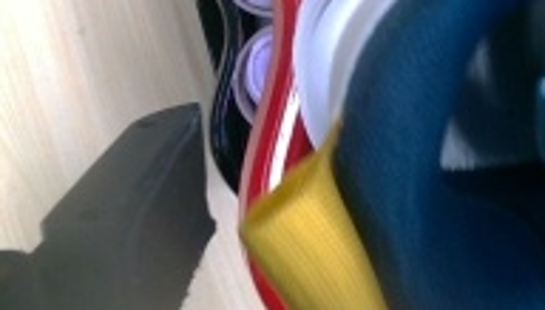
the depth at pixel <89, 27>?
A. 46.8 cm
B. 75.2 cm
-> A
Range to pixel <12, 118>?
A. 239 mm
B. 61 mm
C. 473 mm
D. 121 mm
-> C
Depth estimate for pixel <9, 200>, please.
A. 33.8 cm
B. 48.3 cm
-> B
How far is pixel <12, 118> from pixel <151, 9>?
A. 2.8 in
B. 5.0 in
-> B
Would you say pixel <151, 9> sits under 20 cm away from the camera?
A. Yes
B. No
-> B
